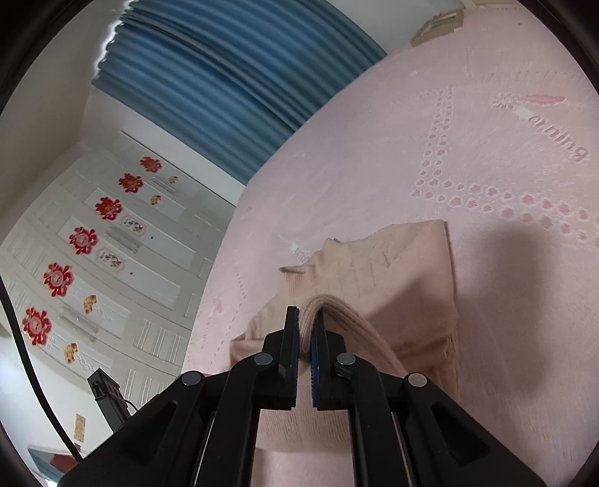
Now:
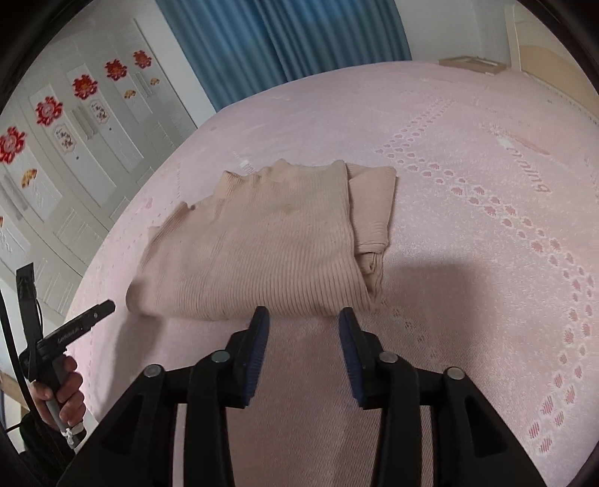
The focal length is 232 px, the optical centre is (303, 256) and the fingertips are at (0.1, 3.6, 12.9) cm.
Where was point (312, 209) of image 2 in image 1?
[378, 298]
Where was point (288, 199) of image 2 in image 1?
[349, 289]
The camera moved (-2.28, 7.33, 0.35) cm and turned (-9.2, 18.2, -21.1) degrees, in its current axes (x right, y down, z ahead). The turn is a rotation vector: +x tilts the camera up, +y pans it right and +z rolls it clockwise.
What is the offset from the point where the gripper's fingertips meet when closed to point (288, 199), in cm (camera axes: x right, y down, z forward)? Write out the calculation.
Same point in image 1: (349, 289)
Lens distortion: small
Without the rotation = (349, 289) rotated by (9.2, -18.2, 21.1) degrees = (268, 253)
Parallax in y = 253 - 199 = 54 px
Pixels from centre = 253 - 256 = -3 px
Depth = (focal length * move down - pixels from centre * move ahead) / parallax = (232 * 7.33 - (-3) * 0.35) / 54 = (1700.56 - (-1.05)) / 54 = 1701.61 / 54 = 31.5 cm
Right of the camera = (x - centre x) * depth / focal length = (288 - 303) * 31.5 / 232 = -2.0 cm
Down from the camera = (y - centre y) * depth / focal length = (199 - 256) * 31.5 / 232 = -7.7 cm
From the fingertips = (right, down, depth) - fingertips = (-2.0, -7.7, 31.5) - (0.1, 3.6, 12.9) = (-2.1, -11.3, 18.6) cm
Would the fingertips close on that exact spot? no
